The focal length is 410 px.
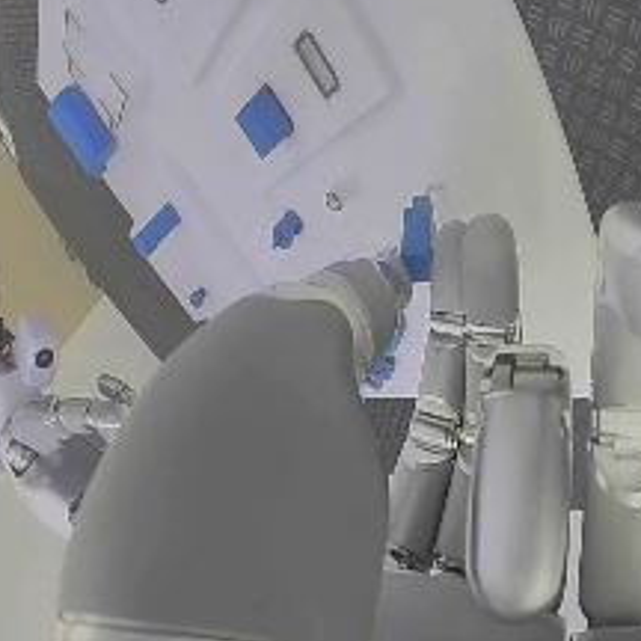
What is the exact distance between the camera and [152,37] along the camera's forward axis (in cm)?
20.3

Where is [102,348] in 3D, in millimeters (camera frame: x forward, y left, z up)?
(1181, 690, -68)

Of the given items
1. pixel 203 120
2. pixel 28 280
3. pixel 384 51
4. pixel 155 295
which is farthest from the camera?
pixel 28 280

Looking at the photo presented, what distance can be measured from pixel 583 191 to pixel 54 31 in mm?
376

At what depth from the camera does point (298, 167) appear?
0.689 feet

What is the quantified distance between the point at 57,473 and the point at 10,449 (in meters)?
0.052

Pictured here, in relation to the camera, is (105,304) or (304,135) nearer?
(304,135)

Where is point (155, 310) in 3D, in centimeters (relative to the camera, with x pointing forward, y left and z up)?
(50.4, 21.4, 1.1)

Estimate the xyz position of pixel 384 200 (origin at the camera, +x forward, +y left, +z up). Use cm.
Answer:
(19.3, -3.1, 4.7)

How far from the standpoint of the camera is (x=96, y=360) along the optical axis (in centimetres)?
116.9

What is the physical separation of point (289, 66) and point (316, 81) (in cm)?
1.4

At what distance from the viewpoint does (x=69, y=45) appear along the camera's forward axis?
228 millimetres

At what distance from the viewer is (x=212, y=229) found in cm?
28.2

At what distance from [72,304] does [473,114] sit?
4.459ft

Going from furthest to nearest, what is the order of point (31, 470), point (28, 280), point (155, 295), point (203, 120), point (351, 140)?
1. point (28, 280)
2. point (155, 295)
3. point (31, 470)
4. point (203, 120)
5. point (351, 140)

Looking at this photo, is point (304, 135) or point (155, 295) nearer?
point (304, 135)

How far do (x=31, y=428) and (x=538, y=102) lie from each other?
0.370 m

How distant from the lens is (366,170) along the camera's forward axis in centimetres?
18.7

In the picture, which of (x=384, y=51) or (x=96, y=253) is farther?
(x=96, y=253)

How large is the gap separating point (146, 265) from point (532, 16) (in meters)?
0.414

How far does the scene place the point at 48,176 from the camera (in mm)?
474

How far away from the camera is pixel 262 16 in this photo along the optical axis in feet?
0.535

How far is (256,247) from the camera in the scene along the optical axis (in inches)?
10.88
